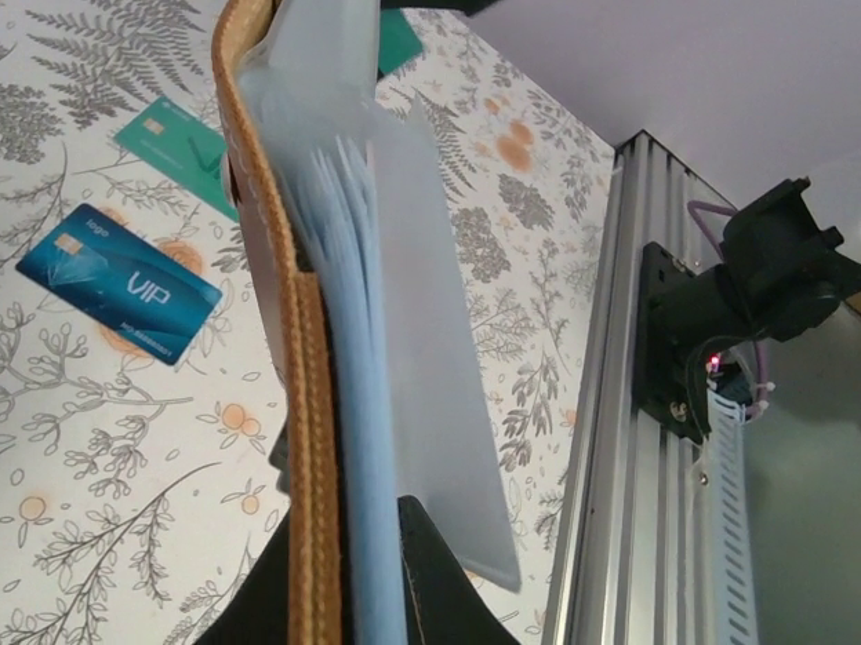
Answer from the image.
**Question:** If this photo were placed immediately to the left of another photo, would the floral table cover at <17, 476> be closer to the join than to this photo's outer edge?
**Answer:** no

**Question:** Going from the top of the image toward the bottom, which do you get to later: the blue card at <94, 265> or the teal card at <167, 138>?
**Answer:** the blue card

**Question:** If a banner gradually covered the image from the top down, which of the teal card at <167, 138> or the blue card at <94, 265> would be hidden first?
**Answer:** the teal card

**Question:** Which side should I shove the blue card at <94, 265> from, right or left, so it slides out of the frame across the closer side edge?
**Answer:** right

